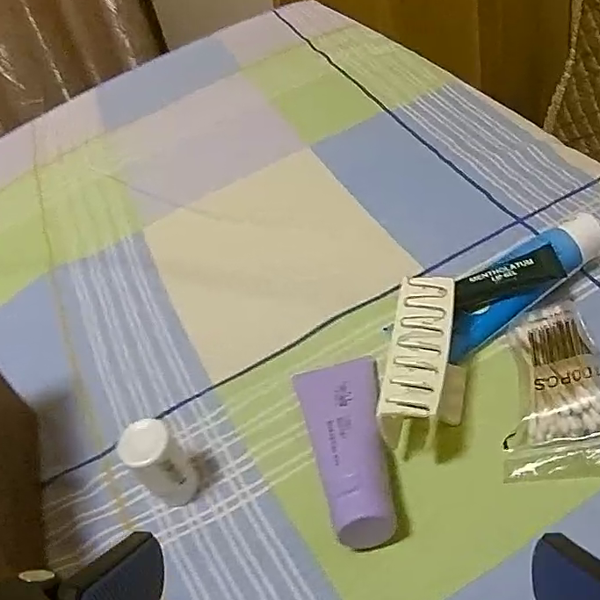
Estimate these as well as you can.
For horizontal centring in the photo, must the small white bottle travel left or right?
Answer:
right
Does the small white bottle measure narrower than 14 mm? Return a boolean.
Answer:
false
